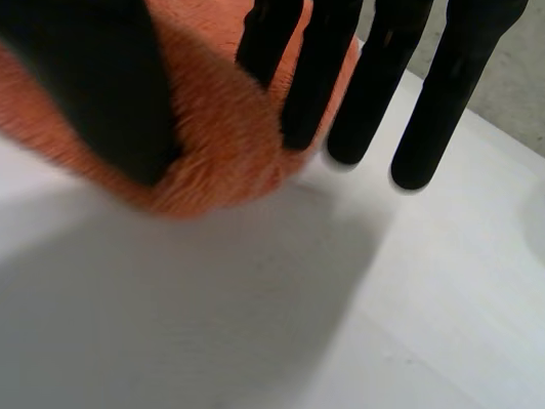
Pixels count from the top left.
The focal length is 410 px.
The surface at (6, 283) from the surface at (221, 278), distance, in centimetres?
about 6 cm

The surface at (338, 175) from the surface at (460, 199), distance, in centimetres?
about 10 cm

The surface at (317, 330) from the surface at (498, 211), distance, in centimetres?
about 19 cm

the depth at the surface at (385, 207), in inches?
about 8 in

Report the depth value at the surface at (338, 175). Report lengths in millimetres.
about 210 mm

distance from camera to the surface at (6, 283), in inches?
about 4 in

